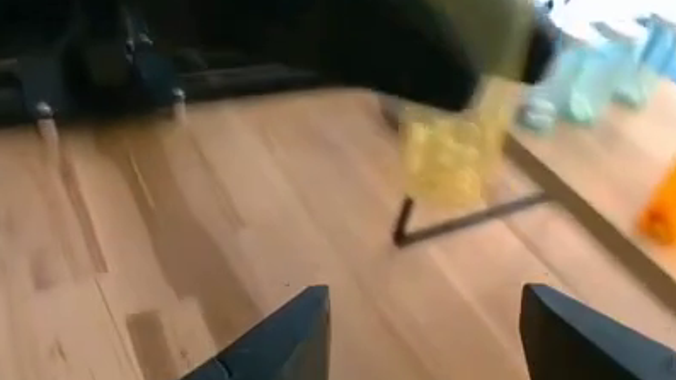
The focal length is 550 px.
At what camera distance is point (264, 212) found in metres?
0.439

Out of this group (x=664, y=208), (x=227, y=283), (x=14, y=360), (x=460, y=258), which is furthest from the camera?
(x=460, y=258)

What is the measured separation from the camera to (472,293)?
1.330 feet

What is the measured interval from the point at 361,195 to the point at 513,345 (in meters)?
0.176

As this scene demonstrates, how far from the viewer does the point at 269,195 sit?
17.94 inches

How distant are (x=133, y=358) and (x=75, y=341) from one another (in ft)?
0.117

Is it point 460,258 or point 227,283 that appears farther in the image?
point 460,258

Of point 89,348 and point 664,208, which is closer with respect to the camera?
point 664,208

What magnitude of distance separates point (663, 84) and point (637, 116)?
2.77 inches

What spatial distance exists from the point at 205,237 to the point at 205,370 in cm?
34.8

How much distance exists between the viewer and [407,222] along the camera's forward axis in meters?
0.436

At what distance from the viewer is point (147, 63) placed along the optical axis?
1.709 feet

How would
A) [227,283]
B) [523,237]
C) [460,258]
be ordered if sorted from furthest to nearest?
[523,237] > [460,258] > [227,283]

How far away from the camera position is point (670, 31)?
0.323 meters

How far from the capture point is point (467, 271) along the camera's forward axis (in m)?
0.423

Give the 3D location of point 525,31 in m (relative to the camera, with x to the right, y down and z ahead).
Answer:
(0.035, -0.030, 0.102)

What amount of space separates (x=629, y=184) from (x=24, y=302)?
1.179ft

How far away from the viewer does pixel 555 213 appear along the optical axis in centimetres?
49.5

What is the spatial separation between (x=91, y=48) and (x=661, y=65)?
42.7 centimetres

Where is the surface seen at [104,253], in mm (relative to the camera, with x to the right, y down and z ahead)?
(-157, 43, 385)

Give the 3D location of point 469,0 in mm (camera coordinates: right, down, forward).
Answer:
(24, -34, 100)

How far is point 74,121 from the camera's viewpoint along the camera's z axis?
485 millimetres

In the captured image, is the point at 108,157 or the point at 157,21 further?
the point at 108,157
